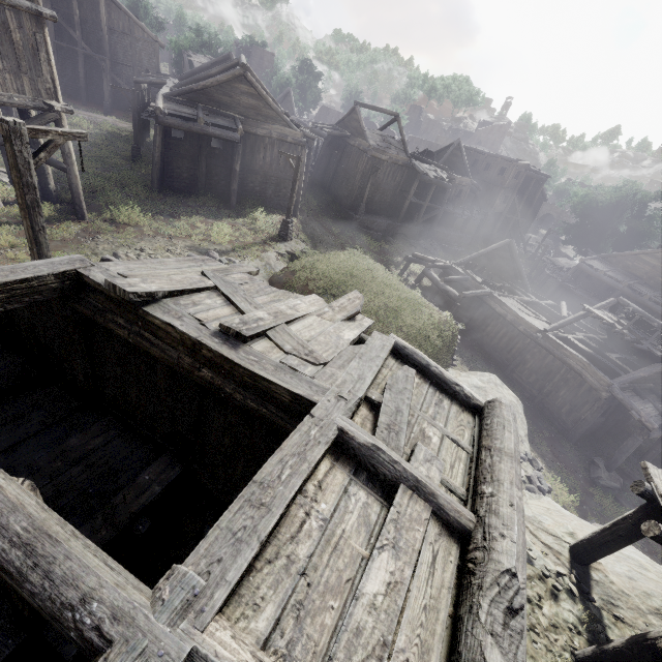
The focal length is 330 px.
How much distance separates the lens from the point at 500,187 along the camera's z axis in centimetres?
3966

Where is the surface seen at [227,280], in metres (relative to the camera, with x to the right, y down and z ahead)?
(-1.95, -0.94, 6.21)

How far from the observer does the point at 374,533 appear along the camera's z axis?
3203 millimetres

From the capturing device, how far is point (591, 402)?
17.6 metres

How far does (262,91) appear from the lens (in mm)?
21109

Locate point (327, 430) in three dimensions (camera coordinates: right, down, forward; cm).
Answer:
(-4, 109, 362)

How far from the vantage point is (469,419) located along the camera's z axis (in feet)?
16.9

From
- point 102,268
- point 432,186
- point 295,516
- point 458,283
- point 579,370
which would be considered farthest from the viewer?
point 432,186

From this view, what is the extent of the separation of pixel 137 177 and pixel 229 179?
5772mm

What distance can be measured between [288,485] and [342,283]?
14250 millimetres

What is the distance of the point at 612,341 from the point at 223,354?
29926mm

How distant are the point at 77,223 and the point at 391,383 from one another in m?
17.2

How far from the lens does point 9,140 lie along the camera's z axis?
20.7 feet

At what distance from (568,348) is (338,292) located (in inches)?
544

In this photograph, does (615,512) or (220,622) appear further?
(615,512)

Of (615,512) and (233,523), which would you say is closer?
(233,523)

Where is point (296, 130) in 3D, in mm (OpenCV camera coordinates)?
(-2436, -14068, 23266)

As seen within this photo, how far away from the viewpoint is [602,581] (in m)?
7.17

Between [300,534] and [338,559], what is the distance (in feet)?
1.33

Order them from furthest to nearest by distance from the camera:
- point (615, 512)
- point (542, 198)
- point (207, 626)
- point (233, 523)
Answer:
point (542, 198)
point (615, 512)
point (233, 523)
point (207, 626)

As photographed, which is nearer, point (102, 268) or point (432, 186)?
point (102, 268)

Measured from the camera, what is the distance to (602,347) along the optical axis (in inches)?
900

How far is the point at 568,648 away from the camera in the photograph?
5848 mm
